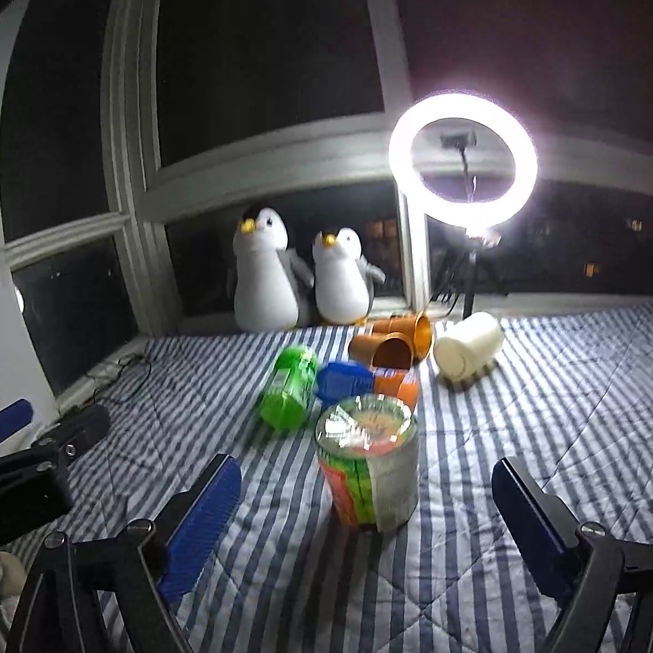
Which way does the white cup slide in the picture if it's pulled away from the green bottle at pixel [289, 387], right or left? right
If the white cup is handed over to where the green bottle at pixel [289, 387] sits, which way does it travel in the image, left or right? left
